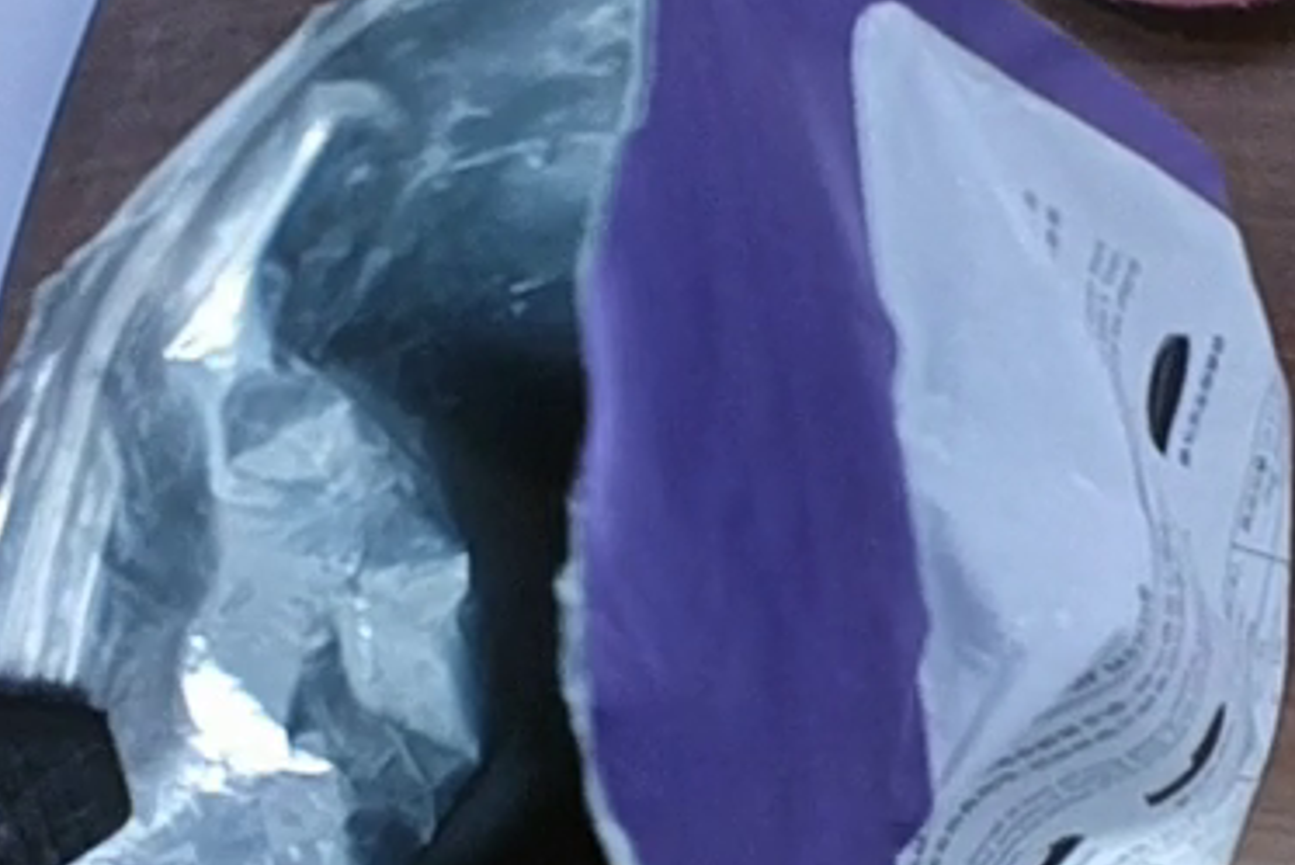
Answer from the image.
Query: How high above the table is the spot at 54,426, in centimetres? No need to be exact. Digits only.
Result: 30
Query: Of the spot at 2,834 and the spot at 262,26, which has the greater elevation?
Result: spot at 2,834
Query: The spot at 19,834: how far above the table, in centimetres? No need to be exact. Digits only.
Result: 29
